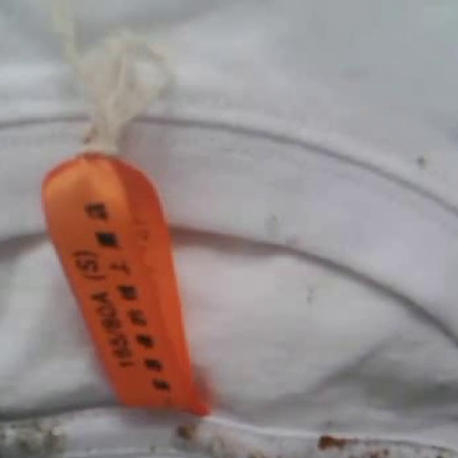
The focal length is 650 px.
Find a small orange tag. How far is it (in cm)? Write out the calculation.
Pixel: (110, 235)
Edge pixels: (78, 303), (175, 275)
Span in the image = sqrt((175 - 78)**2 + (303 - 275)**2) = 101 px
Actual span ~ 1.6 cm
Distance = focal length * actual span / span in the image = 650 * 1.6 / 101 = 10.3 cm
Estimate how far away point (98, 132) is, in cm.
10.6
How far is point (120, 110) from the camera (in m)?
0.11
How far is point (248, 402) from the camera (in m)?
0.12
